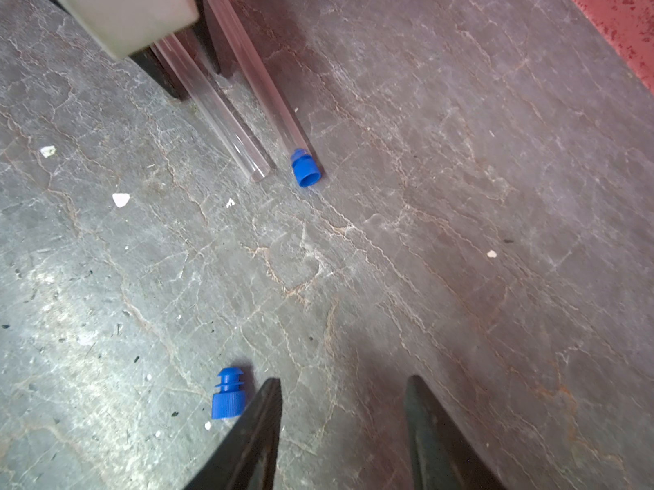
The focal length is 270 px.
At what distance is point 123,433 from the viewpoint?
0.138m

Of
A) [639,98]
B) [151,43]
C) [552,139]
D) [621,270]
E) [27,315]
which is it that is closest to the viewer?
[151,43]

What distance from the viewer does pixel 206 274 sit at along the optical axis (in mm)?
162

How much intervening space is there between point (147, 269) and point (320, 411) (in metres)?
0.121

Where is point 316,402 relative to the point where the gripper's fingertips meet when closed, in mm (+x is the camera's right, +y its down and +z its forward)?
(-11, 31, 58)

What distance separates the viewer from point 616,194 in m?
0.226

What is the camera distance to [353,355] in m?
0.162

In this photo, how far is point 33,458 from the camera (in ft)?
0.430

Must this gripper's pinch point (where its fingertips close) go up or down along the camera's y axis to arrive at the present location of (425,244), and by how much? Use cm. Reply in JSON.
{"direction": "up", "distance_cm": 5.0}

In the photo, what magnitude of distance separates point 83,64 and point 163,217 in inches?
4.40

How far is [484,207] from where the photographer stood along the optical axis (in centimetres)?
20.2

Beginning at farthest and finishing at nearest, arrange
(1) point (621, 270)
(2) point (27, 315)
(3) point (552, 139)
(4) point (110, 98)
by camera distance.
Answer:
(3) point (552, 139) > (1) point (621, 270) > (4) point (110, 98) > (2) point (27, 315)

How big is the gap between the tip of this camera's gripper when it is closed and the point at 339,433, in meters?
0.072

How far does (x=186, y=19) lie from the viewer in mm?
86

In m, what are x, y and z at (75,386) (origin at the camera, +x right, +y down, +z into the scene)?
(-0.122, 0.064, 0.140)

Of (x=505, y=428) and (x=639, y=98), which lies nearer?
(x=505, y=428)

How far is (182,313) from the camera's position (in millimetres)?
155

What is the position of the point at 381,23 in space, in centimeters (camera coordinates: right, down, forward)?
(4.8, -17.9, 23.3)

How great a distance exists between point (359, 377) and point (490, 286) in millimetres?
109

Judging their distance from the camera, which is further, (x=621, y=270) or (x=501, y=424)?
(x=621, y=270)

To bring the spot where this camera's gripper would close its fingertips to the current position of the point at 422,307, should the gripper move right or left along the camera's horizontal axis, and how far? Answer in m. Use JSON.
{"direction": "right", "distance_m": 0.057}

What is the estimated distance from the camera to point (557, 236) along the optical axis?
0.205 m

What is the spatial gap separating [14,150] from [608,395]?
39.6 cm

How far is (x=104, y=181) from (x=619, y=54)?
0.483 meters

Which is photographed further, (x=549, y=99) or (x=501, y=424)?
(x=549, y=99)

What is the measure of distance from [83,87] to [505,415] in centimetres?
32.5

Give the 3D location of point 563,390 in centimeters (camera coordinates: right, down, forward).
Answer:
(15.7, 9.0, 17.5)
